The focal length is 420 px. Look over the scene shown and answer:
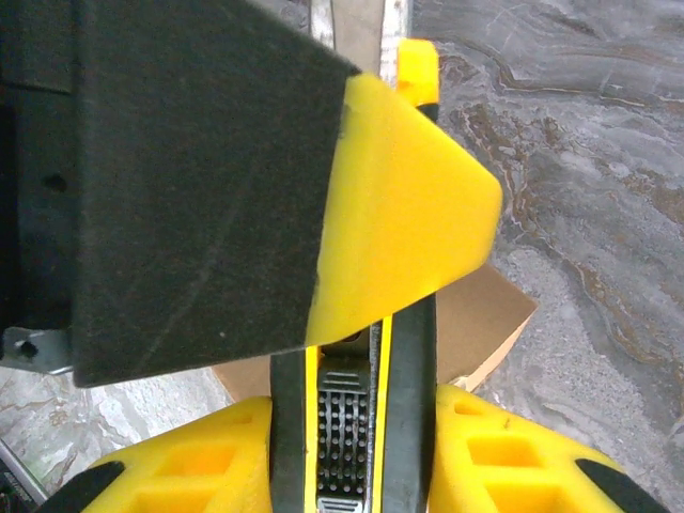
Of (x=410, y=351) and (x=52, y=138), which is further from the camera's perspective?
(x=410, y=351)

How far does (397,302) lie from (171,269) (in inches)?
1.25

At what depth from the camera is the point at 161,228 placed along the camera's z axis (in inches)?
2.04

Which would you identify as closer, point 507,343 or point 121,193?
point 121,193

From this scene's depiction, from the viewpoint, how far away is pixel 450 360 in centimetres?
18.5

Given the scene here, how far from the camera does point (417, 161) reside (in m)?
0.056

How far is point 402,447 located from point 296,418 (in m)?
0.021

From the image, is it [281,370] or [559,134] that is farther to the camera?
[559,134]

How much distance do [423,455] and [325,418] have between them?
2.0 cm

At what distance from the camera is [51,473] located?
1.337ft

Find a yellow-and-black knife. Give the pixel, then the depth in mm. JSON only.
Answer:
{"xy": [406, 354], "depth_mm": 79}

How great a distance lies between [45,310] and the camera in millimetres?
64

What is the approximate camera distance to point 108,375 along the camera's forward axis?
57mm

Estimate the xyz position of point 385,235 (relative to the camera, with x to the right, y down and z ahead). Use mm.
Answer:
(6, -3, 56)

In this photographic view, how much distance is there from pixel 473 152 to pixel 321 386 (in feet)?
1.204

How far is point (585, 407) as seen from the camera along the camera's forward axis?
304 millimetres

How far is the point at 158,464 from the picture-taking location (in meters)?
0.063

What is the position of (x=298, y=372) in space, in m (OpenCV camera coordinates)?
(-0.009, 0.023, 0.082)
